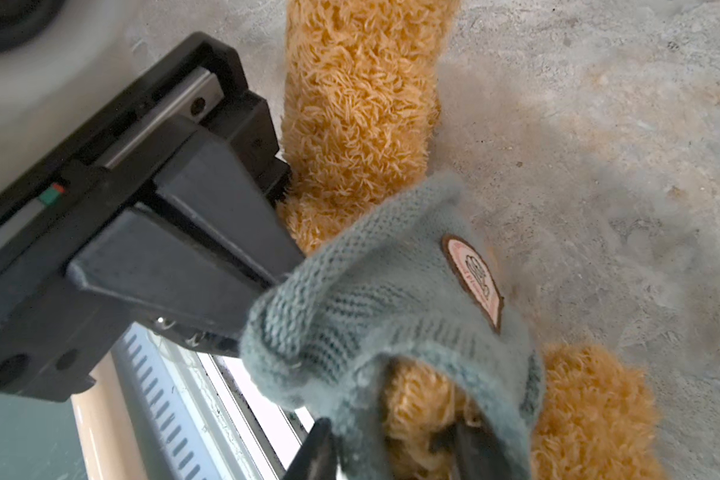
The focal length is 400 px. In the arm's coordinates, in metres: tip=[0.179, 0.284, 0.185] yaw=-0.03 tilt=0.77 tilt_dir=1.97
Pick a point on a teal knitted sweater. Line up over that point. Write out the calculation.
Teal knitted sweater: pixel (393, 292)
Where the gripper would land: (382, 442)
Offset right in the image ~ 0.003 m
Offset up in the image ~ 0.032 m
Image right, in the arm's axes = (cos(yaw), sin(yaw)) = (cos(-0.03), sin(-0.03)) = (1.000, -0.030)
Image up, in the arm's axes = (-sin(yaw), cos(yaw)) = (0.030, 1.000)
Move = offset right * image right + offset up * image up = 0.003 * (1.000, -0.030) + 0.032 * (0.030, 1.000) = (0.004, 0.032) m
Target = tip + move = (0.179, 0.284) + (0.004, 0.032) = (0.183, 0.316) m
Distance to move = sqrt(0.004**2 + 0.032**2) = 0.032 m
Lined up before the move (within 0.02 m)? 0.032 >= 0.02, so no
